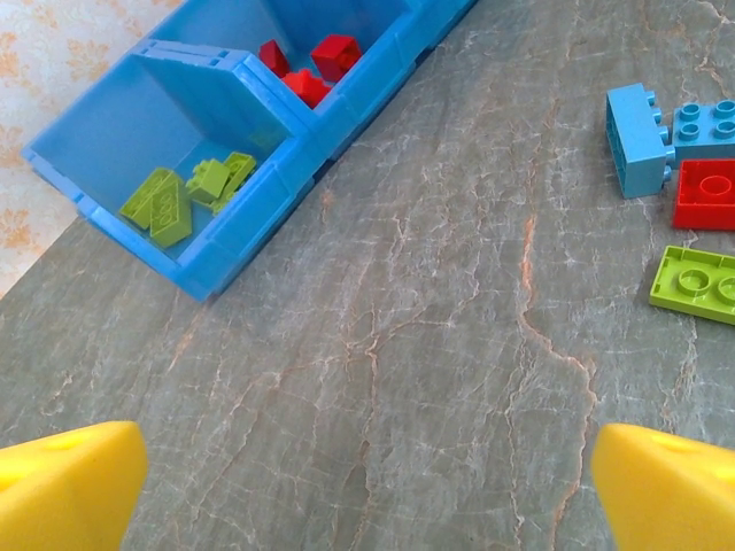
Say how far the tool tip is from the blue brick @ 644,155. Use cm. 24 cm
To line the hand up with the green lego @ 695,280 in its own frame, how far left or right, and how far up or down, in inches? 6 in right; 1 in down
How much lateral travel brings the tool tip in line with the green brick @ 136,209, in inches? 9 in left
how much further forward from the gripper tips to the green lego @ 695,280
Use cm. 13 cm
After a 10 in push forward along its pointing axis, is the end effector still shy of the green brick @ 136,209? yes
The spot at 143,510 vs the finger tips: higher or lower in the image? lower
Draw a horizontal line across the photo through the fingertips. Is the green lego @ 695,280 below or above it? above
